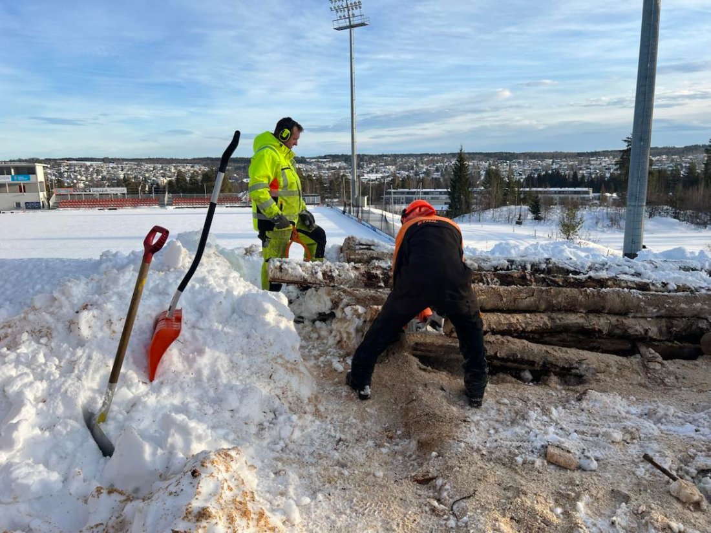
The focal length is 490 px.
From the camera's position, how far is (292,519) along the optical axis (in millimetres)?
2578

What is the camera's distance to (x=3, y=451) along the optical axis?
8.86 feet

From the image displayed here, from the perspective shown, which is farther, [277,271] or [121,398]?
[277,271]

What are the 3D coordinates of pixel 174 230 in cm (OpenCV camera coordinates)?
(-679, -133, 1827)

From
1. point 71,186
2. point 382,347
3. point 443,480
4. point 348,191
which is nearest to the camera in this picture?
point 443,480

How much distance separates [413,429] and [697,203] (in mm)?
57031

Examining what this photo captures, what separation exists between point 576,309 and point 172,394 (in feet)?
13.2

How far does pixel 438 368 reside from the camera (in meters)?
4.72

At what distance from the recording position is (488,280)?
17.8 feet

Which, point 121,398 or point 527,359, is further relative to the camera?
point 527,359

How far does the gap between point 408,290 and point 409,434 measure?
106 centimetres

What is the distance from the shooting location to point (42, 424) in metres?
2.88

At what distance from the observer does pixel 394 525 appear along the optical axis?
262 centimetres

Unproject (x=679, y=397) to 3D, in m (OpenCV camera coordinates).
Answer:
(2.73, 1.10, 4.10)

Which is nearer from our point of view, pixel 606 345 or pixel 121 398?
pixel 121 398

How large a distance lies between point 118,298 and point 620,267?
17.9 ft

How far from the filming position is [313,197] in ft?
133

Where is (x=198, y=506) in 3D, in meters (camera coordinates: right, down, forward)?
(-0.71, 1.08, 2.20)

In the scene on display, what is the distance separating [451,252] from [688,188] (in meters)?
66.7

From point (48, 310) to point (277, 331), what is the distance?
173 centimetres

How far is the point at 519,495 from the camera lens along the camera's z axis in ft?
9.19

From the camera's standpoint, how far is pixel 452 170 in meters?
52.0

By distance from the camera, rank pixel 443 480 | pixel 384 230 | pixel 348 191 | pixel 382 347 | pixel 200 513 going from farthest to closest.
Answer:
pixel 348 191 > pixel 384 230 > pixel 382 347 > pixel 443 480 > pixel 200 513
